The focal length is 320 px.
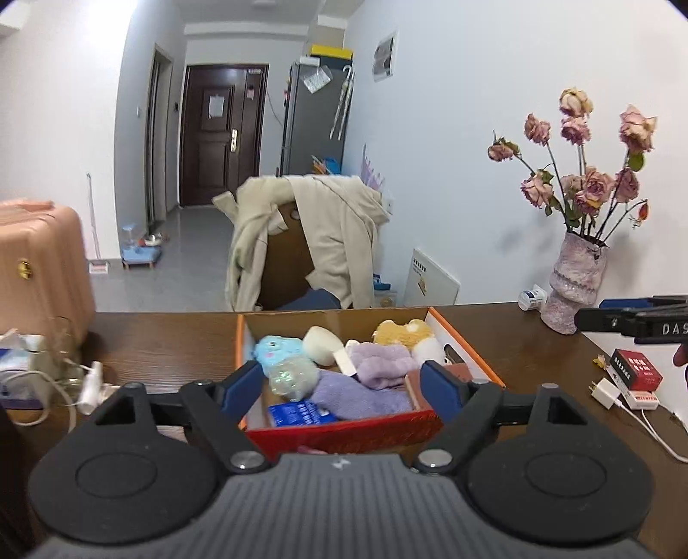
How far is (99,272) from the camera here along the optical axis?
212.1cm

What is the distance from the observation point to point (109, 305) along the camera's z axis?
1.769m

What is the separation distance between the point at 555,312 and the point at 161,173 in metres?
4.018

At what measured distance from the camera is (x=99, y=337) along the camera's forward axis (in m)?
0.445

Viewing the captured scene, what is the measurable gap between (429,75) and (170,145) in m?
3.443

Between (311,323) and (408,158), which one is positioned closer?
(311,323)

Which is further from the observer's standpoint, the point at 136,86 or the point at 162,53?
the point at 162,53

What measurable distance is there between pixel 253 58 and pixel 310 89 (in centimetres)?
191.9

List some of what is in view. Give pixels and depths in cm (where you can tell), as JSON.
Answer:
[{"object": "blue packet", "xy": [301, 413], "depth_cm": 35.5}, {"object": "white charger", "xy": [604, 395], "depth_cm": 41.2}, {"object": "reddish-brown sponge", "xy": [458, 372]}, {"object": "coat-draped chair", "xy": [309, 241], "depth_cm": 106.9}, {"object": "yellow plush", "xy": [402, 332], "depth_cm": 50.4}, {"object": "red box", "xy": [636, 372]}]

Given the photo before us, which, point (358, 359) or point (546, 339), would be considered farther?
point (546, 339)

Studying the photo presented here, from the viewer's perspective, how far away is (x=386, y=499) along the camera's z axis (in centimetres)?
4.8

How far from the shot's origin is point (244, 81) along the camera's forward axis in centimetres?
356.3

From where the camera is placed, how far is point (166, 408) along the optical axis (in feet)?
0.282

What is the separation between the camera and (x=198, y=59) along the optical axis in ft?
10.534

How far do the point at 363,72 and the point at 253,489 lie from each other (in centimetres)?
279.5

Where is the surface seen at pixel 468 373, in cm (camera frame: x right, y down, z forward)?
(18.3, 12.5, 43.3)

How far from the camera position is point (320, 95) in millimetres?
2469

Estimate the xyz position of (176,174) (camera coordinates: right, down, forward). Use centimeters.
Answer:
(-231.2, -155.5, 382.0)
